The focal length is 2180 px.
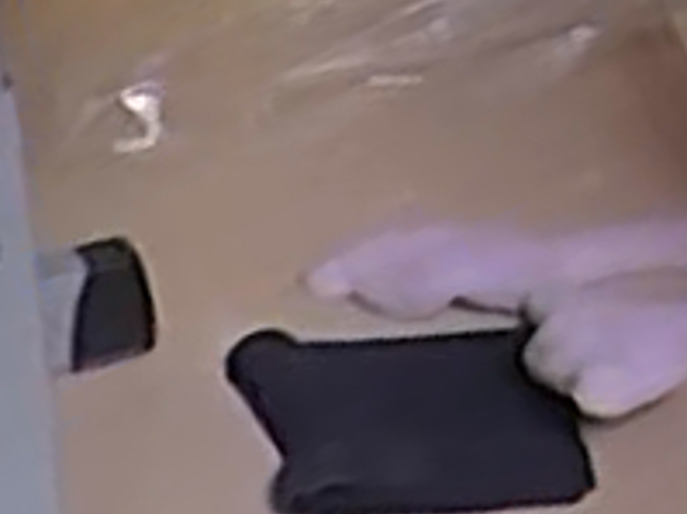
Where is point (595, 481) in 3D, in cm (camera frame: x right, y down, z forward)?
(11.1, 10.0, 96.3)

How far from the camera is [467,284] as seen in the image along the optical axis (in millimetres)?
1118

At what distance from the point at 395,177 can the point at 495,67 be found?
10.0cm

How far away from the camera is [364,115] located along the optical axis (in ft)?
4.563

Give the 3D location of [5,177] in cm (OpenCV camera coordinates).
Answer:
(-10.6, -2.5, 70.8)

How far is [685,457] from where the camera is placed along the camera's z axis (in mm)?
994

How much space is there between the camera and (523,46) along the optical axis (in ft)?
4.499

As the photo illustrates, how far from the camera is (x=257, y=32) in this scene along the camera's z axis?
4.242 ft

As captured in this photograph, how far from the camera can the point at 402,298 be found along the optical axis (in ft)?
3.687

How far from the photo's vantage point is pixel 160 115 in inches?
50.04

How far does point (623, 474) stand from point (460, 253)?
19.5cm

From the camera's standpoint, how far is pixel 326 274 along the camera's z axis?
44.95 inches

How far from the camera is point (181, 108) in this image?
50.18 inches

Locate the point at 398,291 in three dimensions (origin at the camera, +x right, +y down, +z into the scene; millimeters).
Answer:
(28, 18, 1123)
